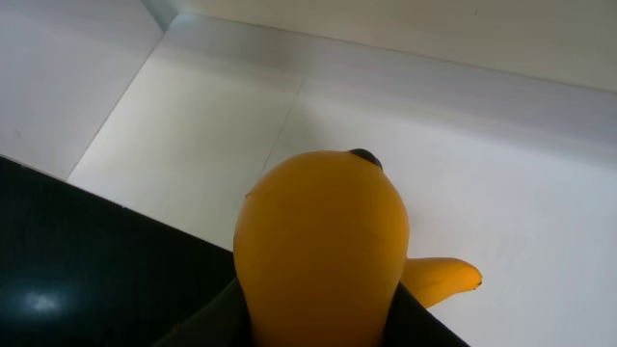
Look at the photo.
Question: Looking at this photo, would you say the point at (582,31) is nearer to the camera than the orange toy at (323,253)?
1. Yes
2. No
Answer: 2

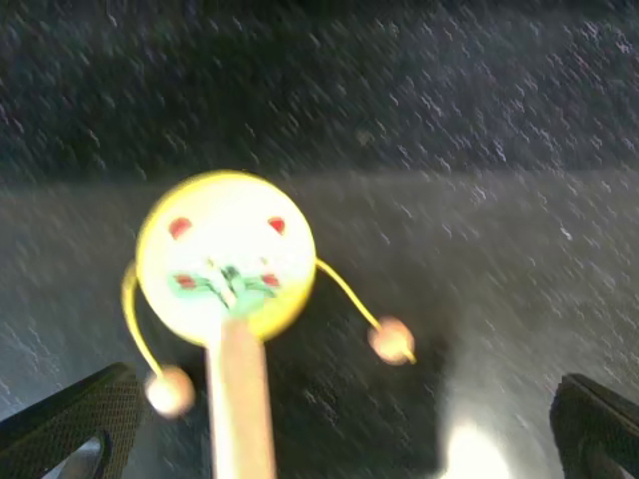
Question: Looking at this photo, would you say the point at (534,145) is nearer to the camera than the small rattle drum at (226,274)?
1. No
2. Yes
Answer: 1

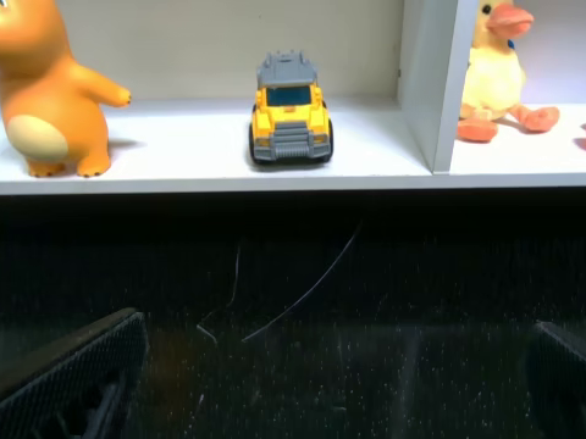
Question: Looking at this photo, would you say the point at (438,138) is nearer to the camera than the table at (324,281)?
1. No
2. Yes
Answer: 2

